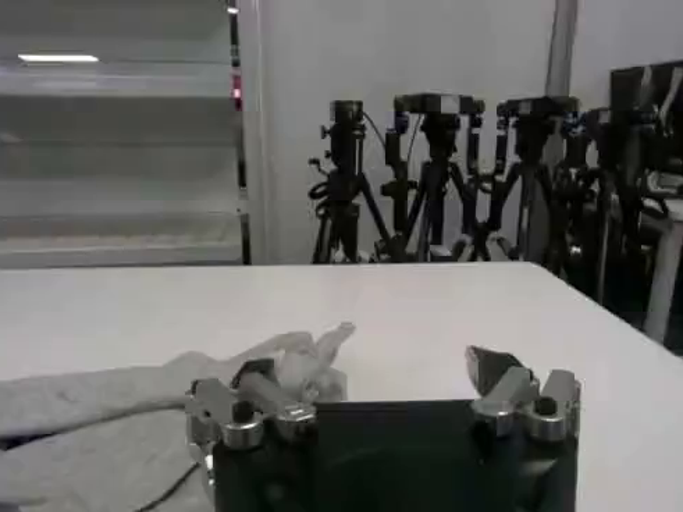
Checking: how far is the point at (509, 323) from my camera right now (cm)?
50.7 cm
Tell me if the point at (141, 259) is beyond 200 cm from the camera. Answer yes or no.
No
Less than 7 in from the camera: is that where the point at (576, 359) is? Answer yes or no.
No
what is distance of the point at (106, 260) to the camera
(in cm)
106.6 cm
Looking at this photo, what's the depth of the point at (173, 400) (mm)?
362 mm
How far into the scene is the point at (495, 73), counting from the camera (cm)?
164.4 cm
